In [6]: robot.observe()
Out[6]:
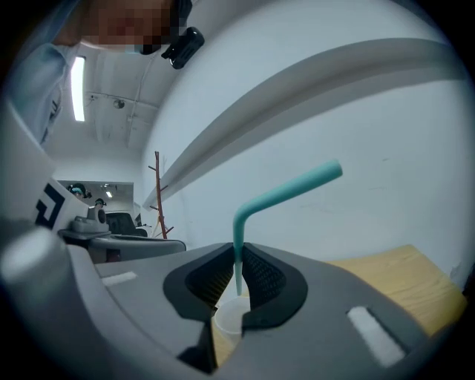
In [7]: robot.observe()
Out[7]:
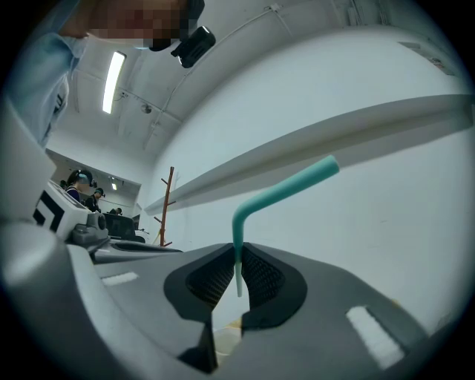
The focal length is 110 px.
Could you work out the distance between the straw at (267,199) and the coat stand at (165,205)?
43.6 inches

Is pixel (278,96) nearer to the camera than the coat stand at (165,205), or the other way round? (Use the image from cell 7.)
pixel (278,96)

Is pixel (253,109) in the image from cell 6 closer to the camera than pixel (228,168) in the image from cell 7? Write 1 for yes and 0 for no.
1

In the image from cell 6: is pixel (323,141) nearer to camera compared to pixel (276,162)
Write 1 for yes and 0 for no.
1

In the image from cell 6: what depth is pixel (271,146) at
19.2 inches

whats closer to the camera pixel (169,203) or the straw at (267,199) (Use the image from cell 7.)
the straw at (267,199)

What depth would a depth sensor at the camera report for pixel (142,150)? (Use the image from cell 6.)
94.1 inches

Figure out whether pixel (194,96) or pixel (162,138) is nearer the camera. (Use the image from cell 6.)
pixel (194,96)

